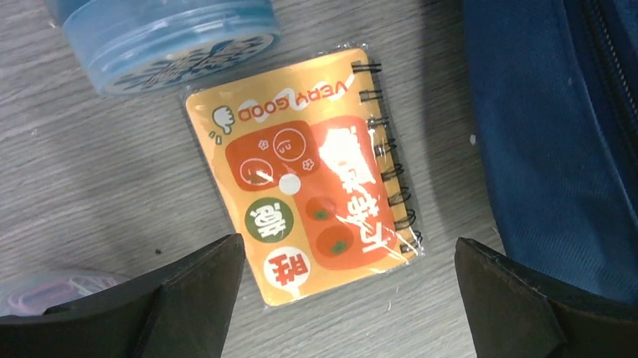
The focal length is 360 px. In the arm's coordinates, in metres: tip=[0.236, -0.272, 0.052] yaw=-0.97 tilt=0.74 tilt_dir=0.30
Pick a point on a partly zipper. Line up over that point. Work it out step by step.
Partly zipper: pixel (619, 94)
Where the gripper would land: (334, 231)
Error right in the image ~ 0.081 m
Error up in the image ~ 0.058 m
Image right, in the arm's axes = (cos(yaw), sin(yaw)) = (cos(-0.97), sin(-0.97)) = (0.565, -0.825)
Image up, in the arm's axes = (-sin(yaw), cos(yaw)) = (0.825, 0.565)
Move = error right * image right + error up * image up = 0.081 * (0.565, -0.825) + 0.058 * (0.825, 0.565) = (0.094, -0.034) m
Goal = tip + move = (0.236, -0.272) + (0.094, -0.034) = (0.330, -0.306) m
Distance to move = sqrt(0.094**2 + (-0.034)**2) = 0.100 m
Lined up already (within 0.02 m)? 0.100 >= 0.02, so no
